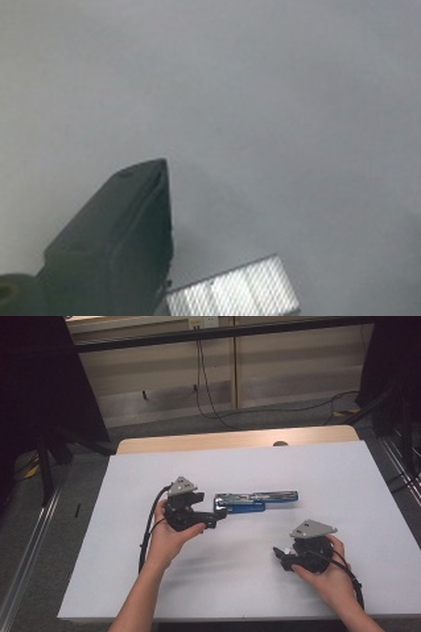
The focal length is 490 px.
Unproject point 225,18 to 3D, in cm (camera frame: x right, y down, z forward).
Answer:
(0.5, -4.2, 14.6)

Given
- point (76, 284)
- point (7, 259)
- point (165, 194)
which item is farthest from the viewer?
point (7, 259)

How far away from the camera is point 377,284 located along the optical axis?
102 mm

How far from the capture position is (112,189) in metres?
0.083

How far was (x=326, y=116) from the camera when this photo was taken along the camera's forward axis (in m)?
0.126

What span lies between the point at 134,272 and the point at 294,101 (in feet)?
0.240

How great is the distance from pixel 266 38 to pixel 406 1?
1.94 inches

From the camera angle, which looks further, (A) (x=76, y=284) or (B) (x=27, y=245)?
(B) (x=27, y=245)

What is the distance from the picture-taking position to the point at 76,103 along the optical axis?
5.17 inches

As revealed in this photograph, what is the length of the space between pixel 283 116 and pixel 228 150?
0.018m

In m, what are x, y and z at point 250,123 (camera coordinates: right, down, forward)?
(0.011, -0.009, 0.126)

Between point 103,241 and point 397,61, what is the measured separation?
0.105 m

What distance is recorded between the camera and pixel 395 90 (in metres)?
0.130

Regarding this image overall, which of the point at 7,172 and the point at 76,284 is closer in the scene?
the point at 76,284

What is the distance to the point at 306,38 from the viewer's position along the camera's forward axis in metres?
0.141

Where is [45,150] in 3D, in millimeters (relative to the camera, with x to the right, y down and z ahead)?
(-39, -2, 124)

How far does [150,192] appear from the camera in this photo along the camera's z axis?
0.083 metres

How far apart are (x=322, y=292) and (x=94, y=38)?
3.70 inches

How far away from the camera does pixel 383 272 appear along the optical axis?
103 millimetres

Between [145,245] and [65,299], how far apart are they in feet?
0.053

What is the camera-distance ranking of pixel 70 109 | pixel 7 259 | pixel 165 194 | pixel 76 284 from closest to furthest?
1. pixel 76 284
2. pixel 165 194
3. pixel 7 259
4. pixel 70 109

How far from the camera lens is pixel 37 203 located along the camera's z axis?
0.383 ft

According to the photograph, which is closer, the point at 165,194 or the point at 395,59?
the point at 165,194
